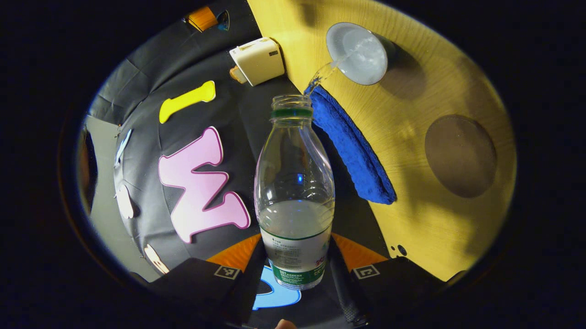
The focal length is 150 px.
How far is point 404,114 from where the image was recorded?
4.74 inches

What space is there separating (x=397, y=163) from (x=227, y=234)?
43.2cm

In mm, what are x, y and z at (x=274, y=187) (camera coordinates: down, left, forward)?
(14, 14, 90)

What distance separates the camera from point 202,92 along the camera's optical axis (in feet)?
1.50

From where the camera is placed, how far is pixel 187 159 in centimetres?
39.0

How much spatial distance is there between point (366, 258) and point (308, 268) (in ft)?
0.16

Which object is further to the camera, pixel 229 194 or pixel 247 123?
pixel 247 123

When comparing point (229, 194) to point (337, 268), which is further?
point (229, 194)

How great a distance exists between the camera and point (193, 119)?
431 mm

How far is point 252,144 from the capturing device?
1.379 ft

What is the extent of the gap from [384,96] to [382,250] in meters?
0.53

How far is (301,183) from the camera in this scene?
8.8 cm

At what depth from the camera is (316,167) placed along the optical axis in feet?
0.30

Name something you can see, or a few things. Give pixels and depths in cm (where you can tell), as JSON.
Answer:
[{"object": "thin stream", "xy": [326, 73]}, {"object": "cup", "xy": [359, 53]}, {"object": "bottle", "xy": [294, 191], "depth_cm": 8.8}, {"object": "cloth", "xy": [352, 146], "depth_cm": 27.2}, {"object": "coaster", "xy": [460, 155]}]

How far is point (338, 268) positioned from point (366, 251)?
0.03m

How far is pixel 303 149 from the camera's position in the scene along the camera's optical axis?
0.09 metres

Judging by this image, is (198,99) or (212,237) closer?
(212,237)

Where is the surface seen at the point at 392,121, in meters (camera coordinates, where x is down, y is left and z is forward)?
(-0.065, -0.119, 0.149)
